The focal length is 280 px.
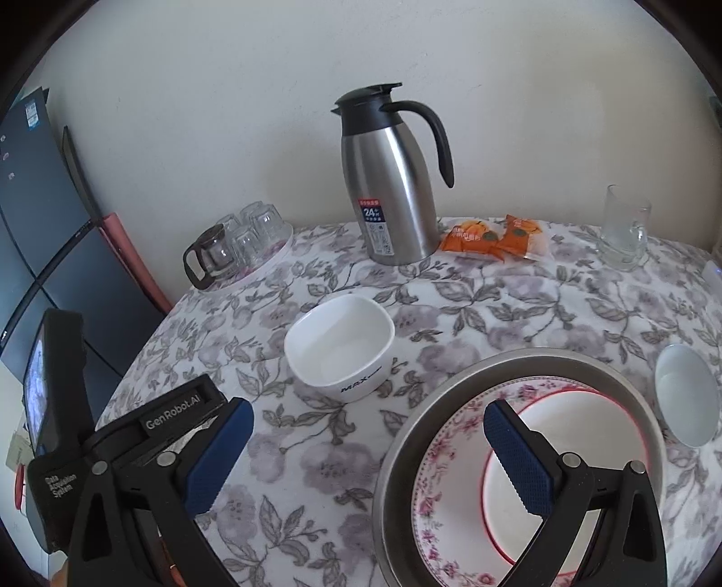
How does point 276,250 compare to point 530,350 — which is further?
point 276,250

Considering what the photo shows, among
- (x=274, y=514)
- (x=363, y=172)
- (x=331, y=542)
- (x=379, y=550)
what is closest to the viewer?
(x=379, y=550)

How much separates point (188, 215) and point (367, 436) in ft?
3.000

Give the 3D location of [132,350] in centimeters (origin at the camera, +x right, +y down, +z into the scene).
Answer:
(-120.1, 16.6, 104.9)

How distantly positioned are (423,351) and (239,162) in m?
0.631

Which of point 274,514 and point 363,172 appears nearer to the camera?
point 274,514

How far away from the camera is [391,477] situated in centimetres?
17.0

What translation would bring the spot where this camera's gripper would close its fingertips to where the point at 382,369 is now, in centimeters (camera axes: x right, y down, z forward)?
(1.5, 1.3, 13.7)

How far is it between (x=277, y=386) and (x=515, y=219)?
424mm

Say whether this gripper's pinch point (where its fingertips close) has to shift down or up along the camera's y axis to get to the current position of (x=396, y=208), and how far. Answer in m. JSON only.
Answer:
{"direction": "up", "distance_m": 0.189}

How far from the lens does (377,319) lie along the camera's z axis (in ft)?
0.975

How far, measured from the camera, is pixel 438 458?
17.8 centimetres

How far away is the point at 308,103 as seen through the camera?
1.389 feet

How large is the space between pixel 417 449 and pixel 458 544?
82 millimetres

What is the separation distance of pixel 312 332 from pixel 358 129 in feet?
0.882

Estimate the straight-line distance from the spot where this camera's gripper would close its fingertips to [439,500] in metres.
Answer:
0.113

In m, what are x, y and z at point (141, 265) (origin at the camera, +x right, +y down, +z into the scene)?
(-1.211, -0.286, 1.118)

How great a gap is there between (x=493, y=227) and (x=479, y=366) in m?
0.267

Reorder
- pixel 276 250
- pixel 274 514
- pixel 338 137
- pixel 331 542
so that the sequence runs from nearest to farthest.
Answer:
pixel 331 542
pixel 274 514
pixel 338 137
pixel 276 250

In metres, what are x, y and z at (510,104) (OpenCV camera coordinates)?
(0.243, -0.360, 0.315)

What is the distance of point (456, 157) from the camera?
1.407 feet

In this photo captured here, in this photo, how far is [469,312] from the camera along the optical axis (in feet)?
1.050

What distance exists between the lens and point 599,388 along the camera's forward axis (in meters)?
0.157

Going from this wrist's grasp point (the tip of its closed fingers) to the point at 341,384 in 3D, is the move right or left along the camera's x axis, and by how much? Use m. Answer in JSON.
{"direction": "left", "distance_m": 0.023}

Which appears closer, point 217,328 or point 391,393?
point 391,393

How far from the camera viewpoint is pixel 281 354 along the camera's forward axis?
14.10 inches

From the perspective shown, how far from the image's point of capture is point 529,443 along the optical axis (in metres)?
0.075
